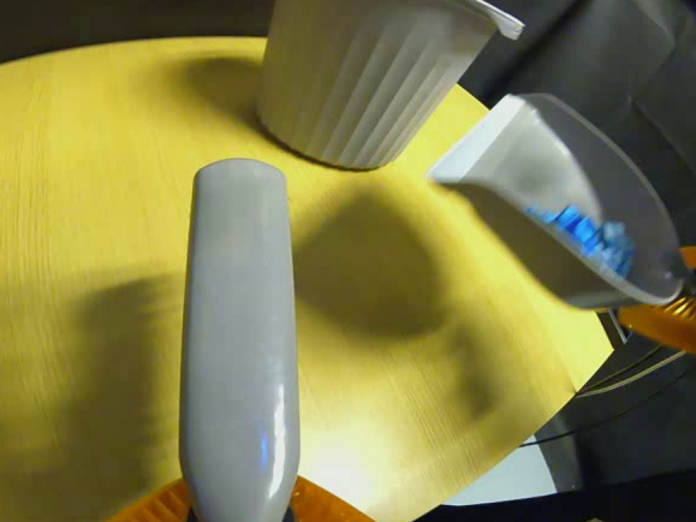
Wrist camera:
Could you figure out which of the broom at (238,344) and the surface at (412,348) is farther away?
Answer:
surface at (412,348)
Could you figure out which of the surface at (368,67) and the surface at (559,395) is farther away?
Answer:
surface at (559,395)
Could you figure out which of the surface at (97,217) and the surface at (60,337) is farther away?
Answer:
surface at (97,217)
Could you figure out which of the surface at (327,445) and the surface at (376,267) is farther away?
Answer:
surface at (376,267)
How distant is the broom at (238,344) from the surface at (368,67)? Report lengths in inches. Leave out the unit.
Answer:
11.1
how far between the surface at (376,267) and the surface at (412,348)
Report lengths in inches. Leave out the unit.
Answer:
3.4
